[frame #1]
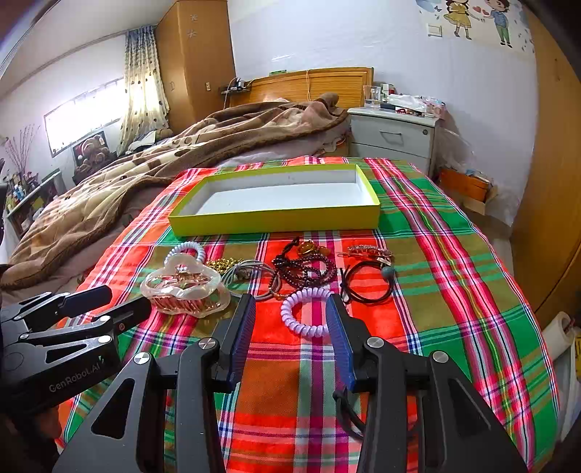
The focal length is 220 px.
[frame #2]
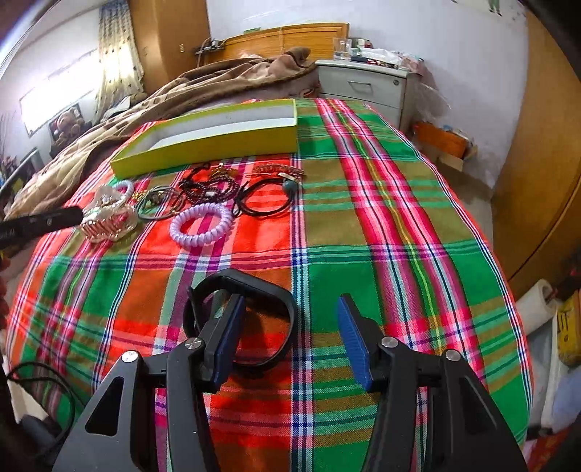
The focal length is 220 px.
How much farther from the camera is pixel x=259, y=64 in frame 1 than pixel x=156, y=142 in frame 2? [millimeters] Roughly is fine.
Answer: 1206 millimetres
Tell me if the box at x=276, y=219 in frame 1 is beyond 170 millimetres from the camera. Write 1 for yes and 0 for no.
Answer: 1
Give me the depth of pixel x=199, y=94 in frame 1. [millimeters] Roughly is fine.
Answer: Approx. 1640 millimetres
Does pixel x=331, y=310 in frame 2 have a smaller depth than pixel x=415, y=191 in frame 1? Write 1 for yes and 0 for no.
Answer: 1
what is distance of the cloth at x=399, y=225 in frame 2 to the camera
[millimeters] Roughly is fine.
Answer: Approx. 163 millimetres
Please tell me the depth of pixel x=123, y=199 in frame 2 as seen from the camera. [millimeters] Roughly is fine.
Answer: Approx. 160 millimetres
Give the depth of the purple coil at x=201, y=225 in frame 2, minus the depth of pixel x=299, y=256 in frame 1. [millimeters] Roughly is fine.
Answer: -64 millimetres
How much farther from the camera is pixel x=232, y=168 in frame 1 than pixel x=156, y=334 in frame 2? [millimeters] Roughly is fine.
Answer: 375 millimetres
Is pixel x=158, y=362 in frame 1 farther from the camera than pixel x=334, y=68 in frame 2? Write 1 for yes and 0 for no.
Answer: 0
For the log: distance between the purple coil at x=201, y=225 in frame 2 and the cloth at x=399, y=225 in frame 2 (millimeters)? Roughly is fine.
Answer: Approx. 161 millimetres
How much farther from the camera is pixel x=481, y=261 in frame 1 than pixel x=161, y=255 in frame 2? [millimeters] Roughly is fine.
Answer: 42 millimetres
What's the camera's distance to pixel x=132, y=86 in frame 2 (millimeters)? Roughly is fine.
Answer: Approx. 1578 millimetres
